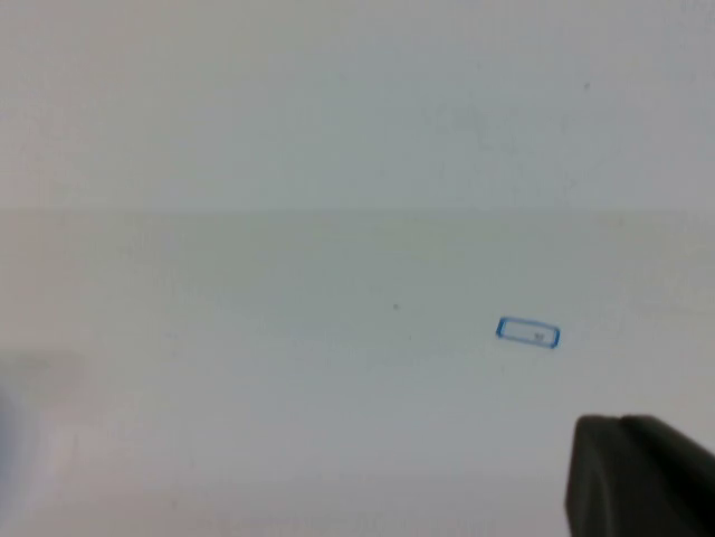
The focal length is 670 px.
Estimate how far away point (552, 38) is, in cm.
51.6
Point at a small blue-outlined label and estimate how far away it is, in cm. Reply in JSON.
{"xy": [532, 332], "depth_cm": 41.3}
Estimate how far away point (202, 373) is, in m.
0.387
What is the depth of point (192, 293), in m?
0.461
